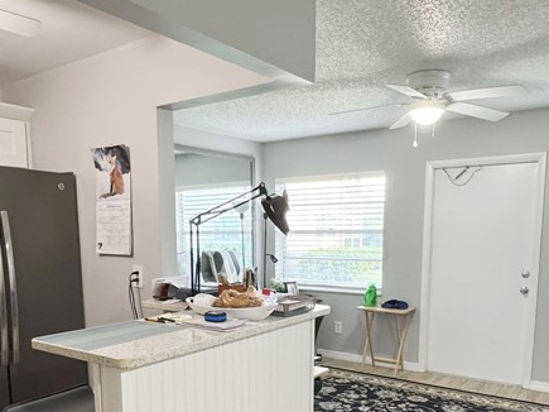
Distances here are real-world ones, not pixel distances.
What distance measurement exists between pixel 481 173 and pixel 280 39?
10.2 feet

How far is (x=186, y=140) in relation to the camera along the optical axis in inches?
195

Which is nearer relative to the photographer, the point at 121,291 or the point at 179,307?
the point at 179,307

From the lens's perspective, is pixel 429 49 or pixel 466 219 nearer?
pixel 429 49

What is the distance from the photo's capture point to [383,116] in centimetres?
467

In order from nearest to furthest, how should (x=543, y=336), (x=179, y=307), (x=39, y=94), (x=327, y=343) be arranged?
(x=179, y=307) < (x=39, y=94) < (x=543, y=336) < (x=327, y=343)

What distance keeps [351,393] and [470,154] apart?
236 centimetres

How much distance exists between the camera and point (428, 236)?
16.0 feet

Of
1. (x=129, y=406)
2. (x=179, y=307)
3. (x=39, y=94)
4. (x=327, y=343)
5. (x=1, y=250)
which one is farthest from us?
(x=327, y=343)

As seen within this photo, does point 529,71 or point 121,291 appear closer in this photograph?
point 121,291

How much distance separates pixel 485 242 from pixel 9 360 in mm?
3922

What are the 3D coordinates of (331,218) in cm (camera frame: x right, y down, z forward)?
(60, 19, 549)

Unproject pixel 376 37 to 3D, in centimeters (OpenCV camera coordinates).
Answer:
(51, -81, 279)

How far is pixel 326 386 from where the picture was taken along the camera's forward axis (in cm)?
427

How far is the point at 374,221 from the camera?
5231 millimetres

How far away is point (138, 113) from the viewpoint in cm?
280

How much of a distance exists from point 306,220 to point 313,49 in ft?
11.2

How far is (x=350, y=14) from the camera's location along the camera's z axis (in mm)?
2516

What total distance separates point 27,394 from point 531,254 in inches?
159

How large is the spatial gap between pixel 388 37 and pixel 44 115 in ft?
6.87

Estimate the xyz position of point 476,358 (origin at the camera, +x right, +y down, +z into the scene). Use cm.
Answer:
(187, 144, 455)

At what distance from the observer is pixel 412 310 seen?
4.77 m

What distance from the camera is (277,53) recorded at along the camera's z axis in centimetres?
214
